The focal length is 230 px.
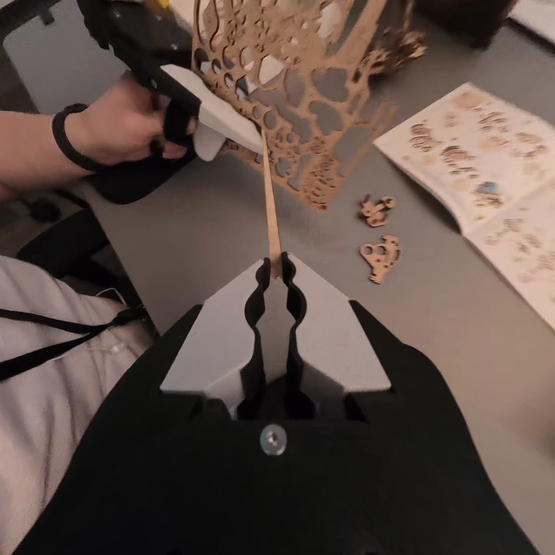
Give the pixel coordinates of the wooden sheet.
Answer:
(300, 90)

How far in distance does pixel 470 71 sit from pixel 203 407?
17.99 inches

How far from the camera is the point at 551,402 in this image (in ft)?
0.675

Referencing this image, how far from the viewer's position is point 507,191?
0.243m

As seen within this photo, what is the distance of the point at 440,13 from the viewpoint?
0.991ft

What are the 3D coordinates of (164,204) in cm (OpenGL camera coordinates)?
(-14.5, 9.4, -29.9)

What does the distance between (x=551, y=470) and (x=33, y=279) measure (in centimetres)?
54.6

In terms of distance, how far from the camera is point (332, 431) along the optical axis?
5.1cm

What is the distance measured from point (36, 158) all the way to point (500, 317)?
0.532 meters

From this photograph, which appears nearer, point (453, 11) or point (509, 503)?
point (509, 503)

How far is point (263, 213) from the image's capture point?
0.281 meters

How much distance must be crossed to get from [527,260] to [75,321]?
1.640 ft

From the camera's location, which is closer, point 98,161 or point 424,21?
point 98,161

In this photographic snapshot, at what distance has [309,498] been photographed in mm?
42

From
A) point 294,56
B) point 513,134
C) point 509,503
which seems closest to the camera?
point 294,56

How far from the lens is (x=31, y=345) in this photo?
224 millimetres

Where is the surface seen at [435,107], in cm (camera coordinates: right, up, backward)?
(19.3, 20.8, -28.5)

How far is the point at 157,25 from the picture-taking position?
0.651 ft
